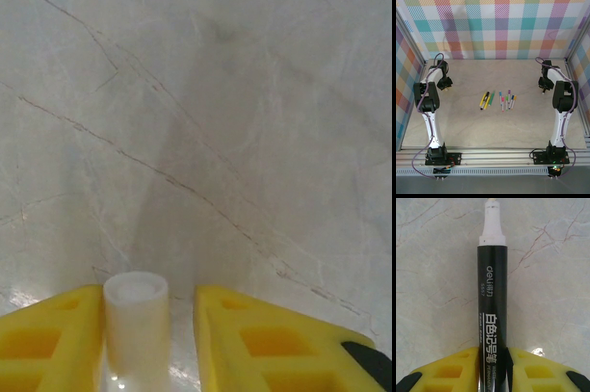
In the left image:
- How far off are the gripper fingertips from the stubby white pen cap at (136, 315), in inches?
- 0.6 inches away.
